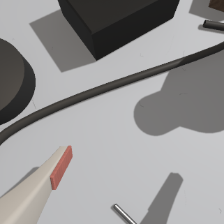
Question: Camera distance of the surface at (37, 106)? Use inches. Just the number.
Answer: 5.8

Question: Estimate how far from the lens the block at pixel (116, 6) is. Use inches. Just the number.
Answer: 5.1

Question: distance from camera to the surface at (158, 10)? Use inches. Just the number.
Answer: 5.6

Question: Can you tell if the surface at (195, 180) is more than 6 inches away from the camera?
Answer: nope

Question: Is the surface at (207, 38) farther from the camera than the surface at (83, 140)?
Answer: yep

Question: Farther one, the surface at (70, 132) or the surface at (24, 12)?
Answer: surface at (24, 12)

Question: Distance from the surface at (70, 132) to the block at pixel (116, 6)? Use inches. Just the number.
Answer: 3.9

